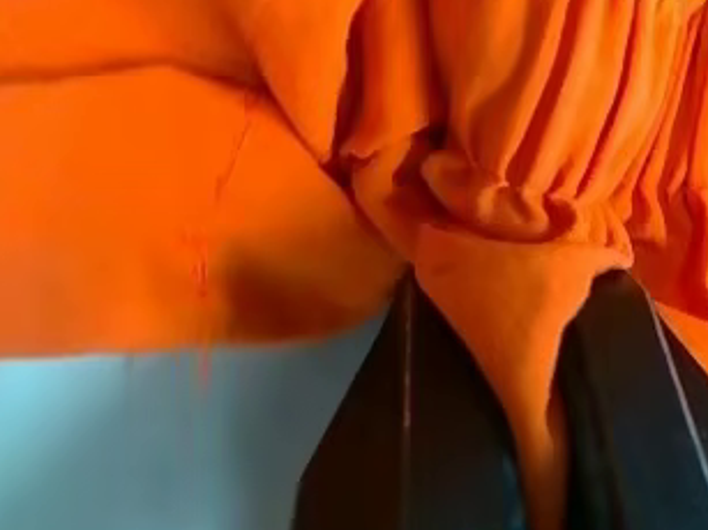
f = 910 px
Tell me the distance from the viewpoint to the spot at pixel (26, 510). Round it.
3 inches.
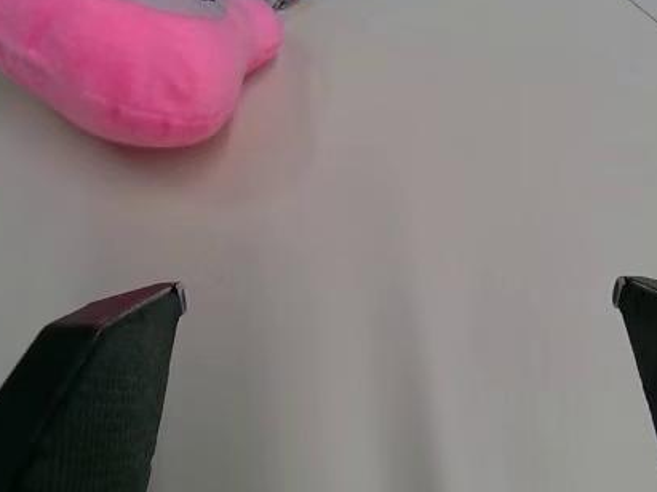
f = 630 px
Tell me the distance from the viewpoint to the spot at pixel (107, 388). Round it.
3 inches.
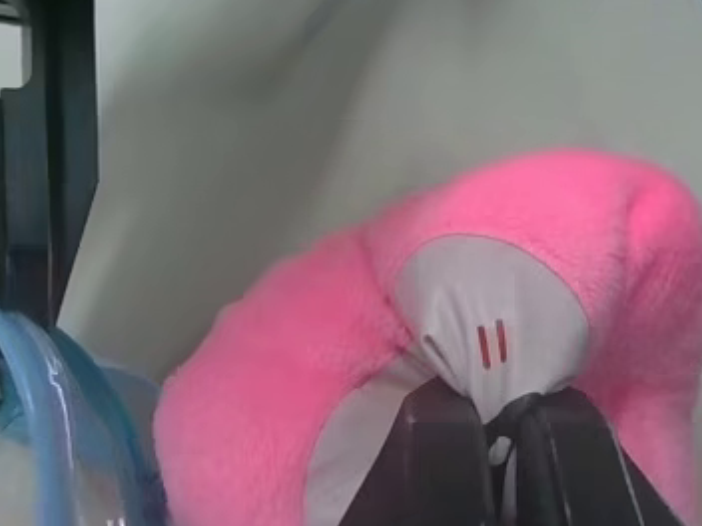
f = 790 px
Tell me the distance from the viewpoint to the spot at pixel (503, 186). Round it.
4 inches.
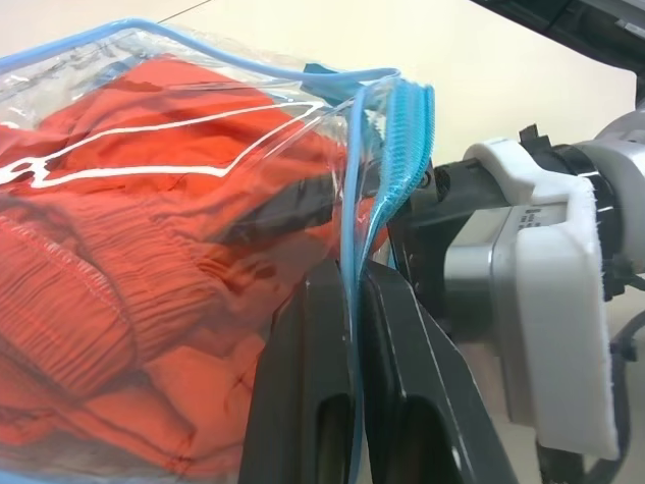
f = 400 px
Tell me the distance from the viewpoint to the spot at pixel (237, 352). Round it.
5 inches.
